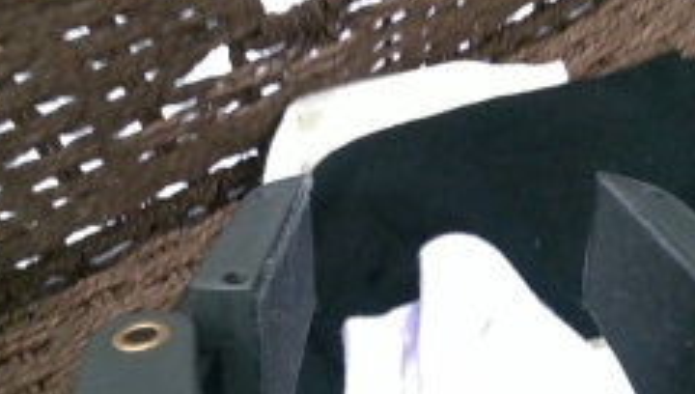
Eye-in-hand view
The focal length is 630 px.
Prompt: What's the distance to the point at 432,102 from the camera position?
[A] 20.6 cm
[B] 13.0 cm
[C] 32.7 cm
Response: [A]

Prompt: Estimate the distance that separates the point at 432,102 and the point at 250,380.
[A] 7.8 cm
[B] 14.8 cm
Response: [B]

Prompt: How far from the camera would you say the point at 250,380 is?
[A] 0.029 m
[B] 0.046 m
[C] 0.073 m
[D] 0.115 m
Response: [C]

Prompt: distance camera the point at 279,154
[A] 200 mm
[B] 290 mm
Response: [A]

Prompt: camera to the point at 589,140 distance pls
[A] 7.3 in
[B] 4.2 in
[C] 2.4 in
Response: [A]

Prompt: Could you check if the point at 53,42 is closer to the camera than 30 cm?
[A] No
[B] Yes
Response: [B]

